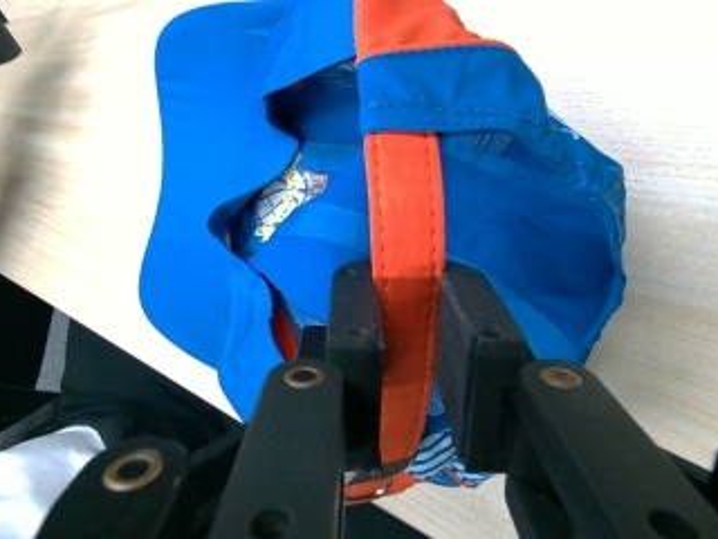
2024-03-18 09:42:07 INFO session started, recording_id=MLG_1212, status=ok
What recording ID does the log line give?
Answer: MLG_1212
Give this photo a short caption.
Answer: Gripper holding a blue and orange cap
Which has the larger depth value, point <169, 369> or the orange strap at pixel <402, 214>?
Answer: point <169, 369>
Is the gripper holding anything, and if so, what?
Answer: Yes, it is holding the orange strap of a blue cap.
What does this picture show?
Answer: A black gripper is closed around an orange strap on a blue cap that is lying on a pale wood-grain surface.
